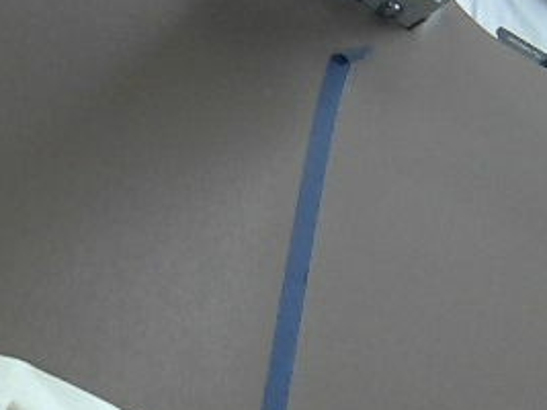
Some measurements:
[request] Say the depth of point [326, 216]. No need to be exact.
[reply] 0.46 meters.
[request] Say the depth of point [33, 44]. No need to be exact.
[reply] 0.39 meters.
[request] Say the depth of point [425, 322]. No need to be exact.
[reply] 0.47 meters.
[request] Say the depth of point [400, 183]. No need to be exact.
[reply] 0.49 meters.
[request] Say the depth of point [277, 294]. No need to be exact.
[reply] 0.42 meters.
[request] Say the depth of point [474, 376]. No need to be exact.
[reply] 0.48 meters.
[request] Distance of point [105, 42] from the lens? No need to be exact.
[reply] 0.41 meters.
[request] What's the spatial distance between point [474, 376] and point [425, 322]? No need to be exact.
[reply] 0.04 meters.
